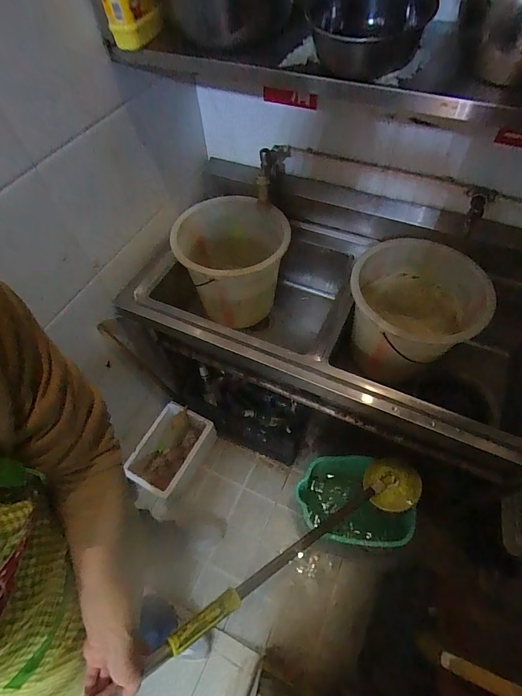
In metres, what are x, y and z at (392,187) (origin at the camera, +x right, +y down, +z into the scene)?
(0.372, -0.454, 1.030)

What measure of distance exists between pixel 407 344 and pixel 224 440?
3.170 ft

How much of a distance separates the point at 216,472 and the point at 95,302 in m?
0.893

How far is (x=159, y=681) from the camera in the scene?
1197 millimetres

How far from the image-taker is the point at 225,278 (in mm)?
1005

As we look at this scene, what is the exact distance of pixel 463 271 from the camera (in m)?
0.994

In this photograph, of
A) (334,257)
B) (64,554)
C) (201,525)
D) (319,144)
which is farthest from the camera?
(201,525)

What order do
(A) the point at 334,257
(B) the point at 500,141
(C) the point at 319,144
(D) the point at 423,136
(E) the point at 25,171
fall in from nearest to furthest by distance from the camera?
(E) the point at 25,171, (B) the point at 500,141, (D) the point at 423,136, (C) the point at 319,144, (A) the point at 334,257

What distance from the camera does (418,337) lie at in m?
0.833

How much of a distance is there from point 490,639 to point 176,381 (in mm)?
1289

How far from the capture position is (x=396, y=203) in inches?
41.56

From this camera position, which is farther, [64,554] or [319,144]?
[319,144]

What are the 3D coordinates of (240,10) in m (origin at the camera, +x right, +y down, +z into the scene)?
(-0.032, -0.532, 0.572)

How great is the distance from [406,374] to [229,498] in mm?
888

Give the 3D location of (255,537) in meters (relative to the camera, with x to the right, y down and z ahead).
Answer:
(-0.021, 0.735, 1.414)

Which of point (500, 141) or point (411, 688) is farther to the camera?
point (411, 688)

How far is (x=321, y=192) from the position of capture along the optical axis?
112.3 centimetres

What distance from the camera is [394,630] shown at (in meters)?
1.208

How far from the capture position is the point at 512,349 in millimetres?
1036

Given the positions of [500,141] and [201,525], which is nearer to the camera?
[500,141]

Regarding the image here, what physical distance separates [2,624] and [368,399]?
733mm

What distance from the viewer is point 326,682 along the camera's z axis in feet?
3.780

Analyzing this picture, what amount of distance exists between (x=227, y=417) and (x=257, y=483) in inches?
12.56
